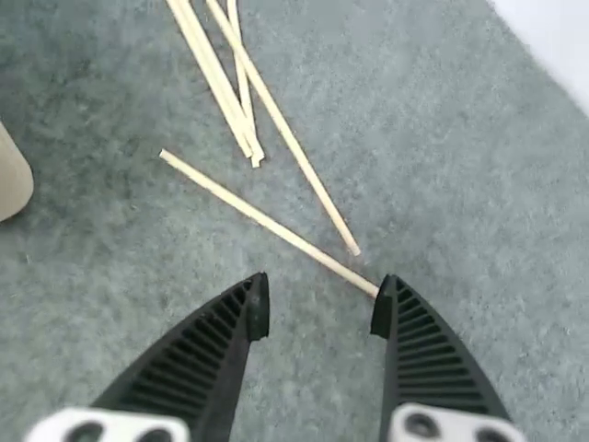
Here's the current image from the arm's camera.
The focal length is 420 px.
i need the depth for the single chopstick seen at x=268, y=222 The single chopstick seen at x=268, y=222 appears at a camera distance of 26.2 centimeters.
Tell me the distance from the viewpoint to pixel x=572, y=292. Along the camera's viewing axis, pixel x=572, y=292 is 33.6 centimeters out.
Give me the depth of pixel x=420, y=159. The range from the camera to pixel x=420, y=159 is 31.3 centimeters.
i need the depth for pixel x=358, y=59 From the viewpoint of this photo, pixel x=358, y=59 is 30.4 centimeters away.
